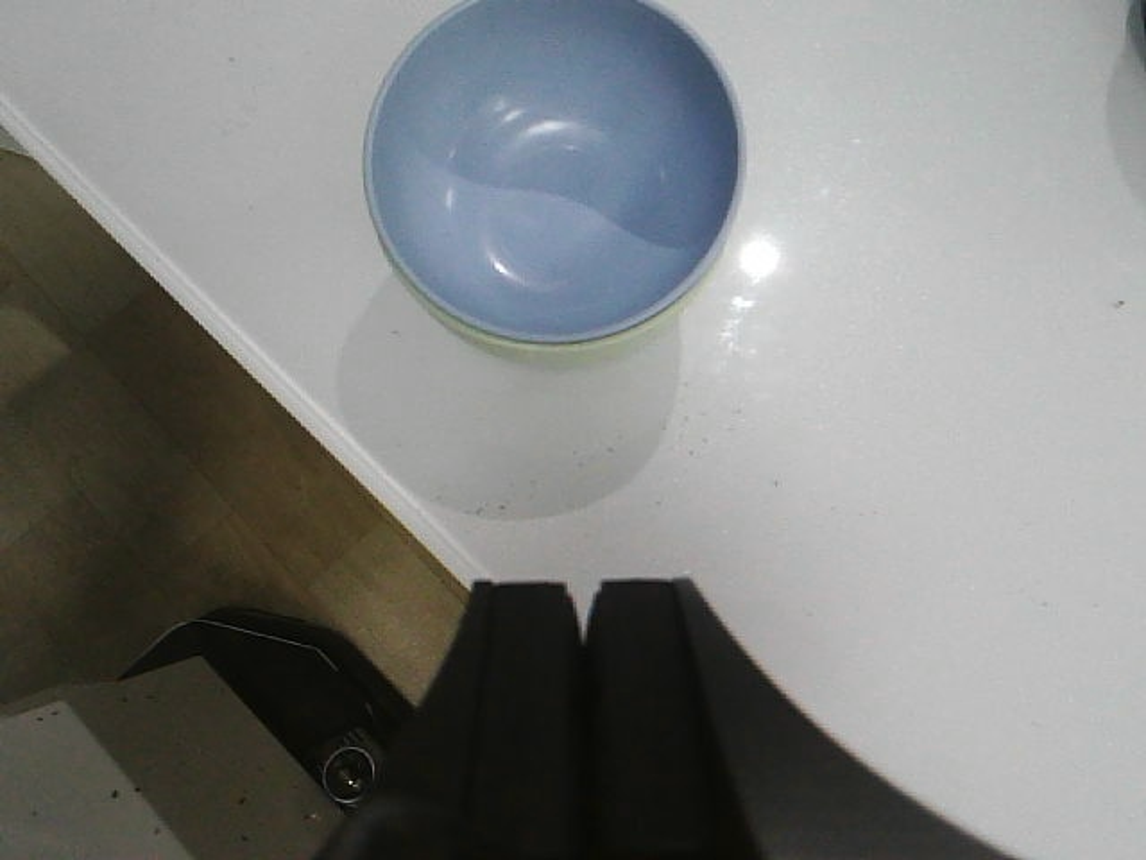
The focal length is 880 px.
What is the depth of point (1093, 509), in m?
0.341
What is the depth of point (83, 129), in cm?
40.9
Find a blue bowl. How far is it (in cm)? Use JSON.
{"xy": [555, 138], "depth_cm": 36.9}
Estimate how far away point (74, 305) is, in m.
1.222
